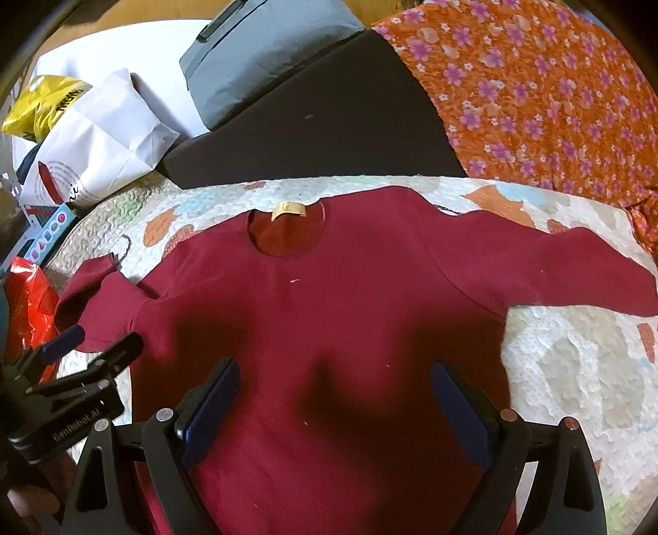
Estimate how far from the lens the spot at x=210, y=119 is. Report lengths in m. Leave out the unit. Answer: 0.381
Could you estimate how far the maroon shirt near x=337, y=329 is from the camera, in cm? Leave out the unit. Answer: 21.2
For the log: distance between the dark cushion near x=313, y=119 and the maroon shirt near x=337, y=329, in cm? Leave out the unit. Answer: 34.1
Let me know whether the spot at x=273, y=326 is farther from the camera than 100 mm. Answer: Yes.
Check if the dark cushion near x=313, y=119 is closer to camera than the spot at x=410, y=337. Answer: No.
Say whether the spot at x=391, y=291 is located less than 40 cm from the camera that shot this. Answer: Yes.
